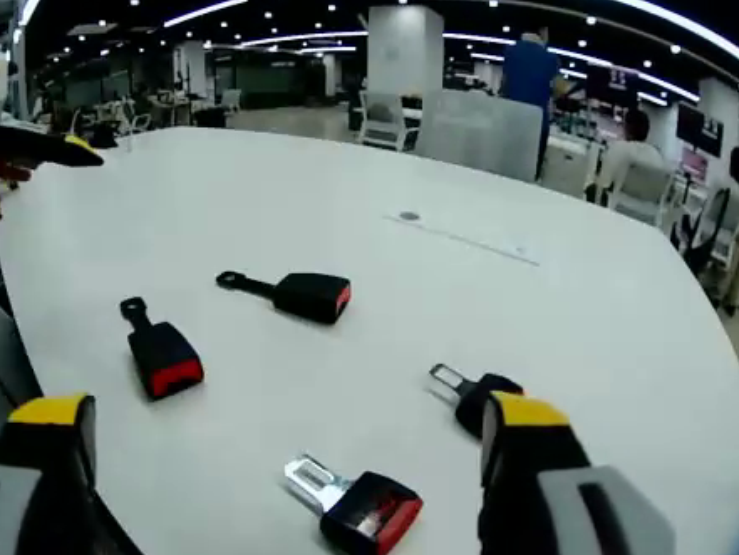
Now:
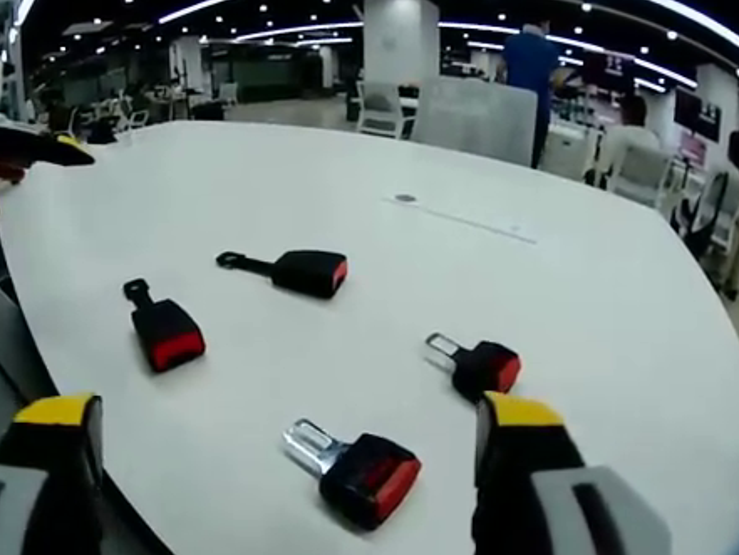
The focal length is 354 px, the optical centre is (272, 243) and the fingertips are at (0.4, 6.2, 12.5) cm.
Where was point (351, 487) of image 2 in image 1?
[351, 525]
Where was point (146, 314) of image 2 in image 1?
[143, 336]
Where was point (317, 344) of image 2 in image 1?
[318, 373]
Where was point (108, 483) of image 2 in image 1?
[102, 508]
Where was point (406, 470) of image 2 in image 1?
[407, 510]
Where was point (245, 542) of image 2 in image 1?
out of view
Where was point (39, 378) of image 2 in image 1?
[33, 395]
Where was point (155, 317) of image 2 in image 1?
[152, 341]
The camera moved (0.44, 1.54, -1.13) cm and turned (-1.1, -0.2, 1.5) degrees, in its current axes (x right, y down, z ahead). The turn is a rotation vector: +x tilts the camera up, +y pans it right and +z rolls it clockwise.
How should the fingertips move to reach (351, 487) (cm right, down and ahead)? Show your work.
In image 1: (351, 525)
Lens distortion: too large to triangulate
Estimated depth ≈ 15.4 cm
Right of the camera ≈ 4.2 cm
Down from the camera ≈ 13.1 cm
From the fingertips = (right, down, depth) − fingertips = (4.2, 13.1, 15.4) − (0.4, 6.2, 12.5) = (3.8, 6.9, 2.9) cm
Would the fingertips close on that exact spot? no
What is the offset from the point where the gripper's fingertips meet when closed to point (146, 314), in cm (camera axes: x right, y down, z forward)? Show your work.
In image 1: (143, 336)
Lens distortion: too large to triangulate
Estimated depth ≈ 29.6 cm
Right of the camera ≈ -11.2 cm
Down from the camera ≈ 6.3 cm
From the fingertips = (right, down, depth) − fingertips = (-11.2, 6.3, 29.6) − (0.4, 6.2, 12.5) = (-11.6, 0.1, 17.1) cm
Would the fingertips close on that exact spot? no
